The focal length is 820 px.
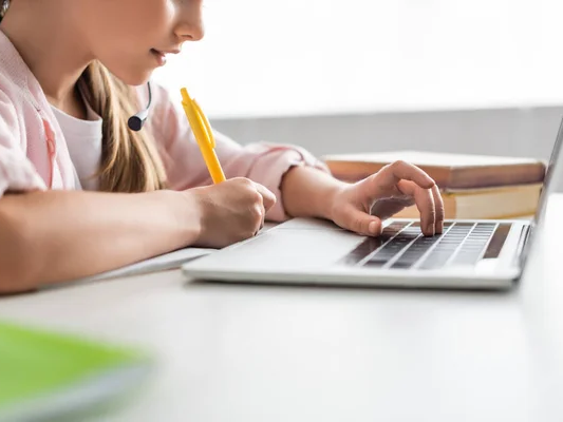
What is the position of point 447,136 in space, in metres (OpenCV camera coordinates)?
(0.35, -0.16, 1.70)

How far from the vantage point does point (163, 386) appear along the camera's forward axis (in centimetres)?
34

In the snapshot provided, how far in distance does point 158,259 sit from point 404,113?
3.85ft

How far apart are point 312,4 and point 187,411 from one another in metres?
1.60

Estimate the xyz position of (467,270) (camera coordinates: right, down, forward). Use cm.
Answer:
(12, 4, 55)

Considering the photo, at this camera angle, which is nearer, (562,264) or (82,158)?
(562,264)

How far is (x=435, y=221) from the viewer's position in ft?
2.55

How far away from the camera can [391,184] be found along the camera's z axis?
0.85 m

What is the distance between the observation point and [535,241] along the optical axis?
0.77 metres

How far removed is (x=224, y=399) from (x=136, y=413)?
36mm

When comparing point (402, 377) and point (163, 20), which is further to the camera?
point (163, 20)

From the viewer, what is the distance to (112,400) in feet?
0.81

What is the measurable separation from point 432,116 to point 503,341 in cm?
134

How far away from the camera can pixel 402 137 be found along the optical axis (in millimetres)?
1750

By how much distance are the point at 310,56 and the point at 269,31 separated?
0.11 meters

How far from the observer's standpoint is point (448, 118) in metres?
1.70

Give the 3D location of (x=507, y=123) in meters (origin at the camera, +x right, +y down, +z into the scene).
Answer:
(0.46, -0.18, 1.65)

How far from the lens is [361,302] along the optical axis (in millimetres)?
503

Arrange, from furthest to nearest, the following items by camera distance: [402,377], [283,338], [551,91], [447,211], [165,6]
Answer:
[551,91], [447,211], [165,6], [283,338], [402,377]

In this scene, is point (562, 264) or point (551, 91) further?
point (551, 91)

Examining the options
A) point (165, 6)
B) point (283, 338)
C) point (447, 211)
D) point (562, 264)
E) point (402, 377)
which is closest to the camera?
point (402, 377)

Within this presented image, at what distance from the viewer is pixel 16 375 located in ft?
0.85

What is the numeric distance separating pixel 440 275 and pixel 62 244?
0.84ft
